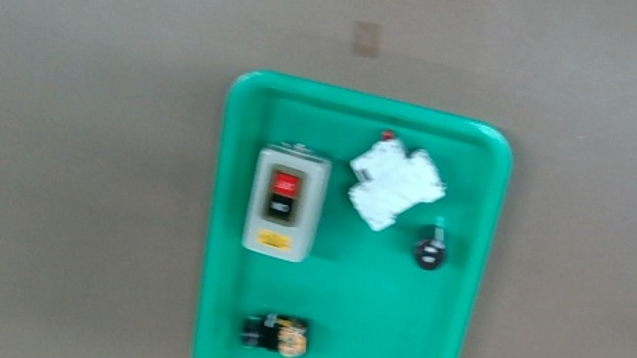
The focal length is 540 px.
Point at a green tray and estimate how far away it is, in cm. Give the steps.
Position in the image: (390, 319)
Endpoints: (210, 221), (477, 287)
Span in pixels = sqrt((477 - 210)**2 + (287 - 221)**2) = 275 px
Physical span ~ 26.7 cm
Distance from the camera = focal length * physical span / span in pixels = 540 * 26.7 / 275 = 52.4 cm
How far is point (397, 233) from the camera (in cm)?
53.5
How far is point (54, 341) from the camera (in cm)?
60.7
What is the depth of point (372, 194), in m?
0.498
